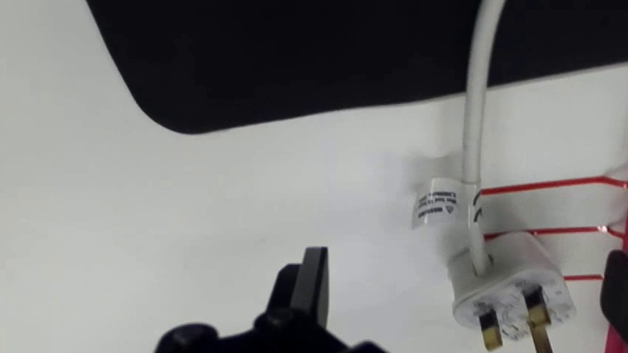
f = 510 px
Operator: What distance is the spot at pixel (375, 243) from the camera at?
[1] 22.2 cm [2] 12.9 cm [3] 7.5 cm [4] 4.4 cm
Robot: [1] 22.2 cm
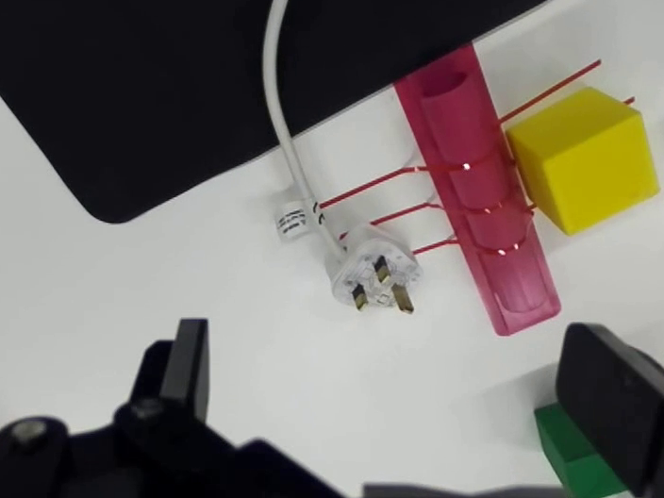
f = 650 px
Operator: What distance is the spot at pixel (559, 222) from the camera at?
[1] 16.2 cm [2] 52.1 cm [3] 23.9 cm [4] 35.3 cm
Robot: [4] 35.3 cm
